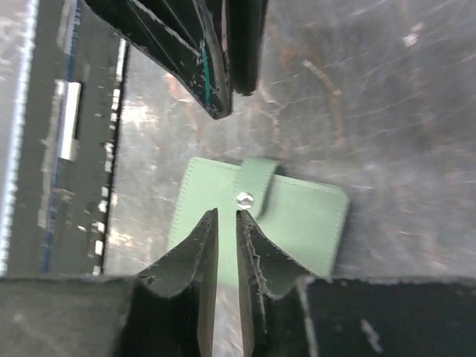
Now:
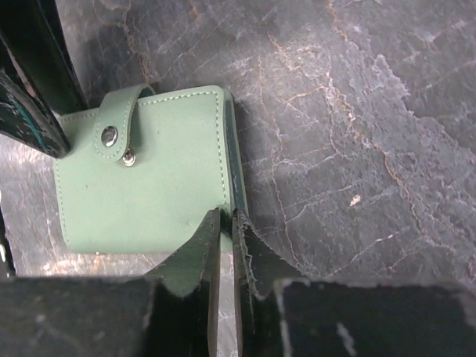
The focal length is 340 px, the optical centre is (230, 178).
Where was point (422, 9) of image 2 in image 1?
out of view
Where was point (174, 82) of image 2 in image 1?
[301, 179]
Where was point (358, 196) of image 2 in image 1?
hidden
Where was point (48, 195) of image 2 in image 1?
[159, 220]
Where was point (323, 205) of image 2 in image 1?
hidden
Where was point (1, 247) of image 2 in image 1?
[98, 242]
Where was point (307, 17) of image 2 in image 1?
[429, 177]
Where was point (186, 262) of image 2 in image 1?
on the gripper
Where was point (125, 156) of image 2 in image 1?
hidden
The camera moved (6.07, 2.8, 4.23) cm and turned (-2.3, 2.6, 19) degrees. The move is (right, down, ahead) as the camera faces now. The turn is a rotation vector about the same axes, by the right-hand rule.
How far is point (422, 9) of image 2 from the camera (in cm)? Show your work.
Same point in image 1: out of view, so can't triangulate
Estimated depth ≈ 13.1 cm
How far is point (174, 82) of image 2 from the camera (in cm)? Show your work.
Same point in image 1: (301, 179)
Lens distortion: small
Without the rotation = (301, 179) rotated by (2.3, -2.6, -19) degrees = (280, 145)
Parallax in x = 280 - 174 = 106 px
Pixels from centre = 280 - 230 = 50 px
Depth = (focal length · move right - pixels from centre · move ahead) / parallax = (340 · 6.07 - 50 · 4.23) / 106 = (2063.8 - 211.5) / 106 = 1852.3 / 106 = 17.5 cm
